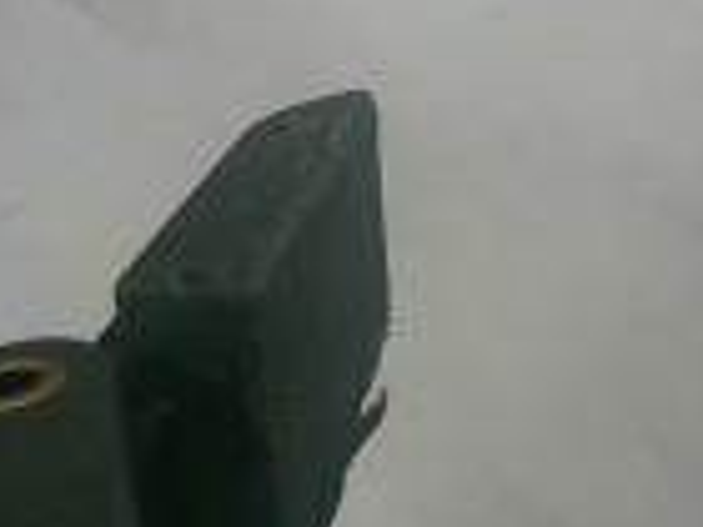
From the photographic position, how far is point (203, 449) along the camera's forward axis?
0.079 m

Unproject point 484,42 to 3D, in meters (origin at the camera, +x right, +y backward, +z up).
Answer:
(0.031, -0.250, 0.051)

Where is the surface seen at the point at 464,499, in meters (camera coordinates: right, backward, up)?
(0.019, -0.183, -0.039)

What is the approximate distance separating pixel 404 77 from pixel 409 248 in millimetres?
49

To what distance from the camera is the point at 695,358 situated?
0.188 meters

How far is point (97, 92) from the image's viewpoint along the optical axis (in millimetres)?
265

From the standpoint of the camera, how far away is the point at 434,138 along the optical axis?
0.234m

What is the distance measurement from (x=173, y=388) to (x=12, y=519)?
1.5cm

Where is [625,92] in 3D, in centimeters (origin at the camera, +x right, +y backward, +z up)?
(5.9, -23.1, 3.7)

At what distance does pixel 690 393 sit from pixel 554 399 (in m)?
0.024

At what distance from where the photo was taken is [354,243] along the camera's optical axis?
0.097 meters

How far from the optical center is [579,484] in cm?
17.9

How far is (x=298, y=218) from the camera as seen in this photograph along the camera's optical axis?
8.4 centimetres

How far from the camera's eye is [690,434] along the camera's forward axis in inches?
7.06

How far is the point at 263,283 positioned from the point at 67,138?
19.3 cm

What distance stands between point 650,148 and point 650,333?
0.046 metres

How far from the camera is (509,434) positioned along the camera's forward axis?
0.188m
